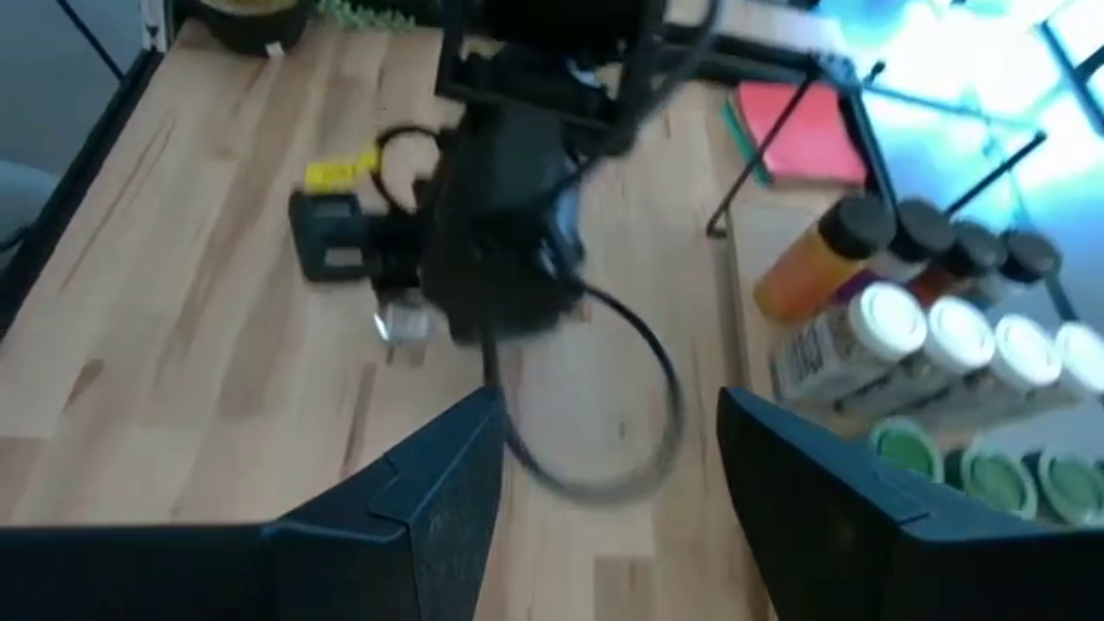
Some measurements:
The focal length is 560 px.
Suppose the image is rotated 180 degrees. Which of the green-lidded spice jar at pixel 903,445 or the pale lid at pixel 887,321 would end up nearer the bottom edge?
the pale lid

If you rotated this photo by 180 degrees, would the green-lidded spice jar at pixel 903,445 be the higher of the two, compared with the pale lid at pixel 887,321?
yes

